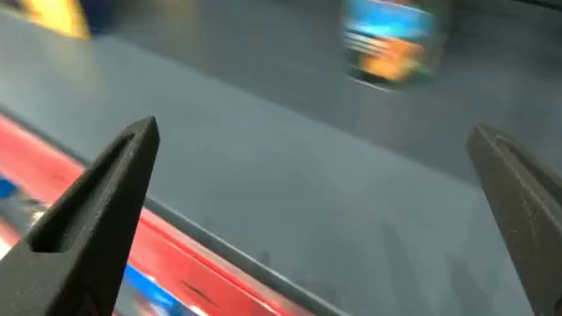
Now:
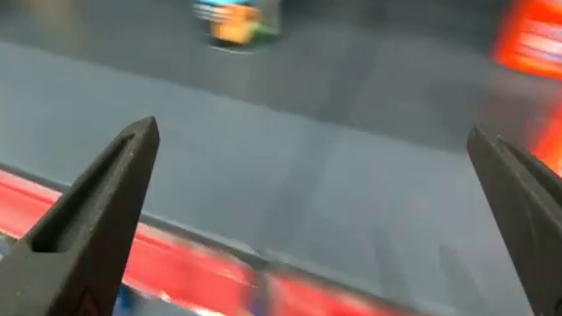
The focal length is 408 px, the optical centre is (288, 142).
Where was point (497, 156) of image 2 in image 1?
on the gripper
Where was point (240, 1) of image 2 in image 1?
[404, 36]
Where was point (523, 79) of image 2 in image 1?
out of view
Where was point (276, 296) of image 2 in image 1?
out of view
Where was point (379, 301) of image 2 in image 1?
out of view
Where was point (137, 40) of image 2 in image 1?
[273, 61]
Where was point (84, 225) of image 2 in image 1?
on the gripper
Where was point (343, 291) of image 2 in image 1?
out of view
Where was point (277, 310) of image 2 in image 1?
out of view
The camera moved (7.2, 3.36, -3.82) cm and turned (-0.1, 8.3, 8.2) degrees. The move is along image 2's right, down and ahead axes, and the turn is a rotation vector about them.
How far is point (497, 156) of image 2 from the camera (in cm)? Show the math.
Match in image 1: it moves with the camera, so can't triangulate
Depth by eye ≈ 10.7 cm
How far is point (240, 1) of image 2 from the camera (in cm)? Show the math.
Match in image 1: (404, 36)
Lens distortion: small
With the camera's turn undone = (404, 36) rotated by (0.1, -8.3, -8.2) degrees = (327, 27)
Parallax in x = 327 − 240 = 87 px
Pixels from centre = 327 − 288 = 39 px
Depth = (focal length × move right − pixels from centre × move ahead) / parallax = (408 × 7.2 − 39 × (-3.82)) / 87 = (2937.6 − (-148.98)) / 87 = 3086.58 / 87 = 35.5 cm
